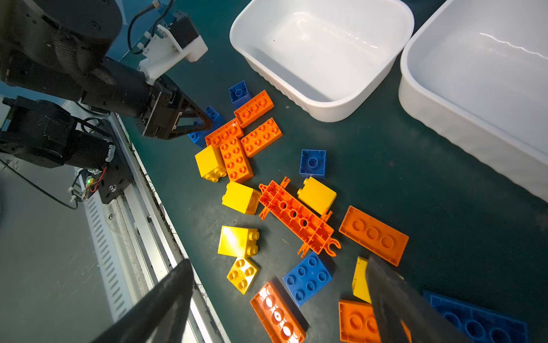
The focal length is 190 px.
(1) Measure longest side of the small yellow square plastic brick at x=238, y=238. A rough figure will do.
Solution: 5 cm.
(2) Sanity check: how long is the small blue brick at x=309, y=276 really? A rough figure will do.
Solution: 5 cm.
